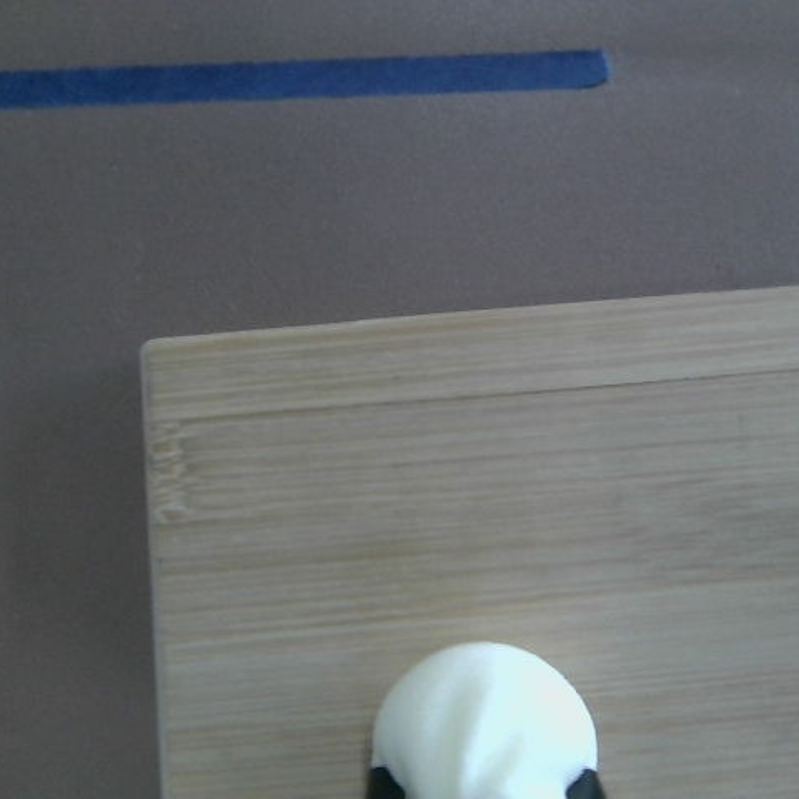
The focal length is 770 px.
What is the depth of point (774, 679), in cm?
17.0
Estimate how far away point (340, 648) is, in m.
0.170
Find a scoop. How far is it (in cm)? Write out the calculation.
Pixel: (480, 723)
Edge pixels: (377, 720), (591, 720)
Size in the image = 591 - 377 = 214 px
Real size: about 4.3 cm
Depth = focal length * real size / size in the image = 770 * 4.3 / 214 = 15.5 cm
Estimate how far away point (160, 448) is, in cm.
17.3
